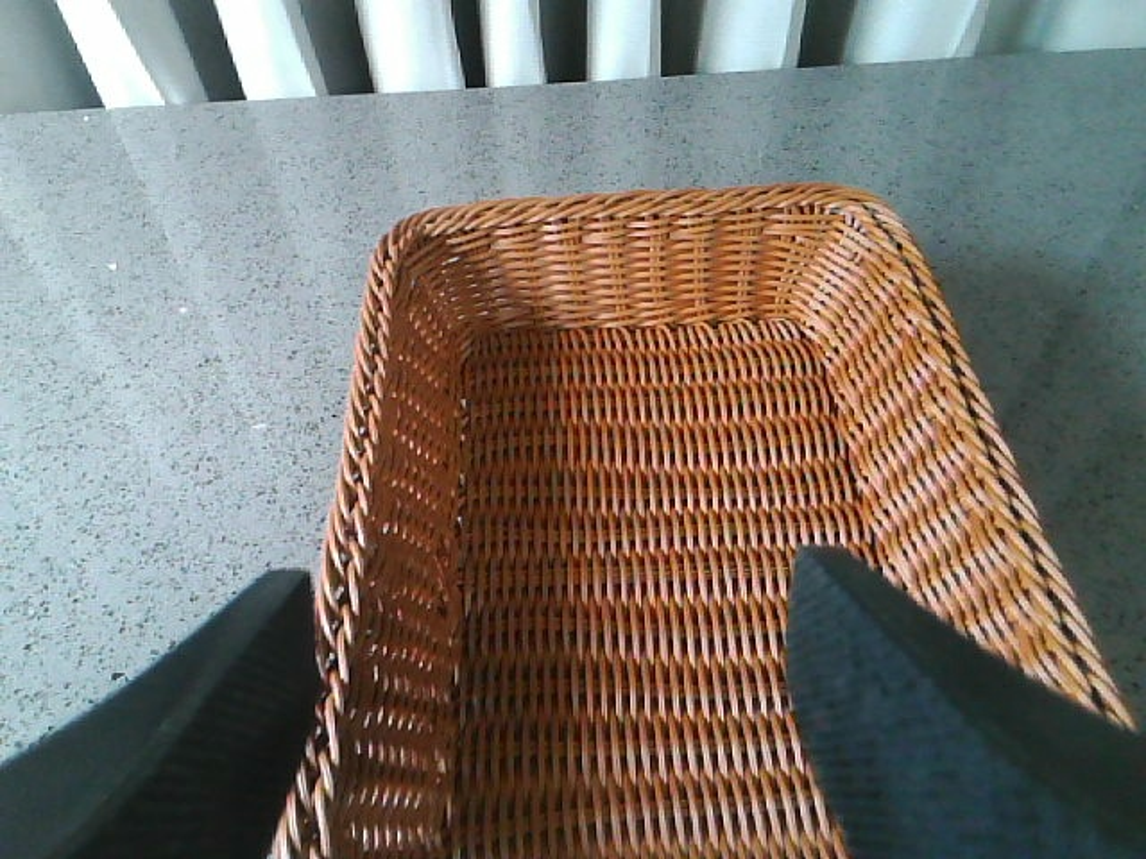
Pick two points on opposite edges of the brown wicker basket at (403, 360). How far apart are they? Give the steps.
Physical size ≈ 24.6 cm
Edge pixels: (328, 521), (1039, 521)
Size in the image = 1039 - 328 = 711 px
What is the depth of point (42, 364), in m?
0.455
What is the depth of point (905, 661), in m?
0.084
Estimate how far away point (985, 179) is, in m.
0.534
